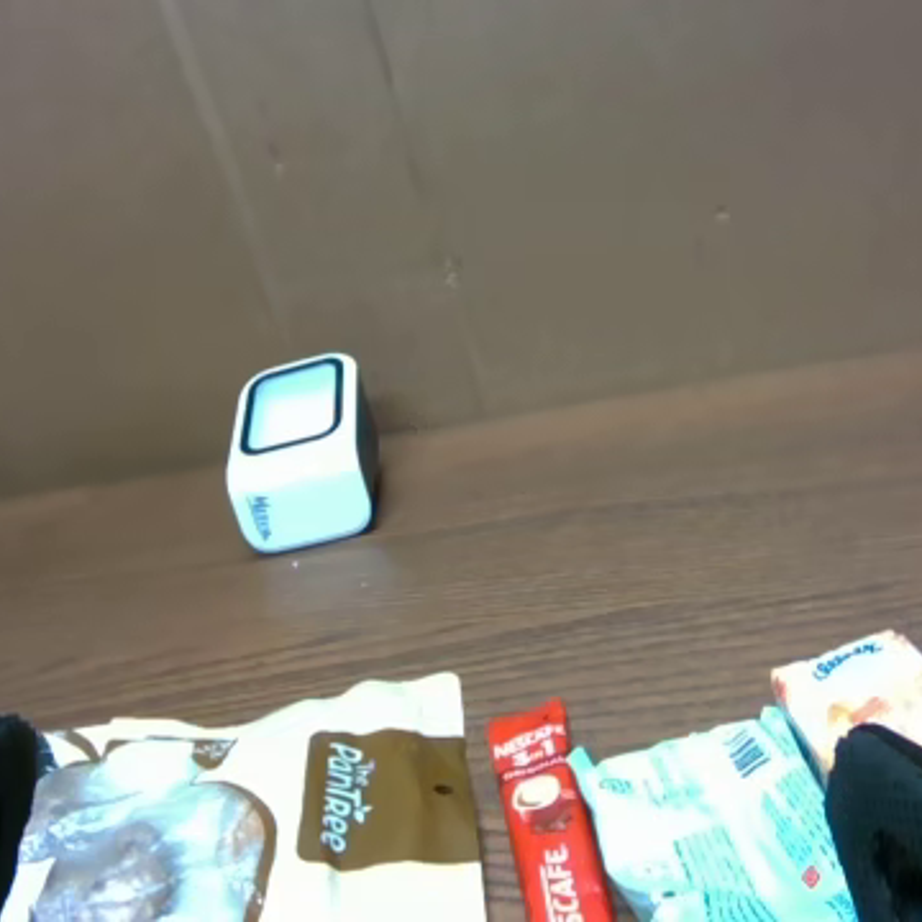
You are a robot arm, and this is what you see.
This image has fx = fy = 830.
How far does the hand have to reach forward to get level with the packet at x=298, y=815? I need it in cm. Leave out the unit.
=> 15.2
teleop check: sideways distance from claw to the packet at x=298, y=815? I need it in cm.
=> left 5.2
